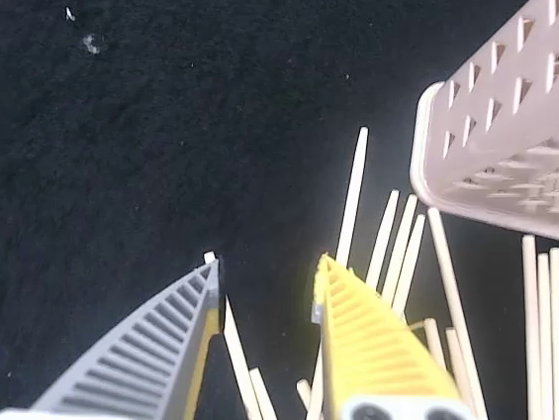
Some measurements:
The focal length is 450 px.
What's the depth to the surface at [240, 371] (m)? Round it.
approx. 0.20 metres
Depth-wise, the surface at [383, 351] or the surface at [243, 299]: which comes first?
the surface at [383, 351]
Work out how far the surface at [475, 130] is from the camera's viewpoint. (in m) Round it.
approx. 0.19 metres
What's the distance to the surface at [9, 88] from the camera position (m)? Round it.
approx. 0.22 metres
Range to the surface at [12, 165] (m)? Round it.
approx. 0.21 metres
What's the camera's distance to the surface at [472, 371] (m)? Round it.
approx. 0.21 metres
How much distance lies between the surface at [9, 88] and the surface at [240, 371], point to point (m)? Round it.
approx. 0.17 metres
